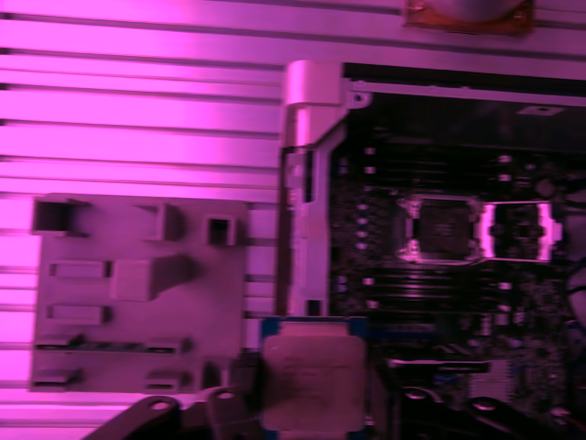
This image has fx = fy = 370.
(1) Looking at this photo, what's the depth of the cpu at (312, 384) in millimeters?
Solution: 147 millimetres
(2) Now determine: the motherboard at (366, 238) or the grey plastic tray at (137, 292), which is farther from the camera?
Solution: The motherboard
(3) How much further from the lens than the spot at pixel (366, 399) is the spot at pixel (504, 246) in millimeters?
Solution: 250 millimetres
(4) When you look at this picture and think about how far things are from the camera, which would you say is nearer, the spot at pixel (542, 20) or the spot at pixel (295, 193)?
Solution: The spot at pixel (295, 193)
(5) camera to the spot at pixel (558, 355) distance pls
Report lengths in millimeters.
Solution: 395 millimetres
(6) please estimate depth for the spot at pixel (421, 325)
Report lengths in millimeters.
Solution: 386 millimetres
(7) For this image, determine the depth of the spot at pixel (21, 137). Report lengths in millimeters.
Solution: 394 millimetres
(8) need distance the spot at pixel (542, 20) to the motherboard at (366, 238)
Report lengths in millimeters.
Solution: 350 millimetres
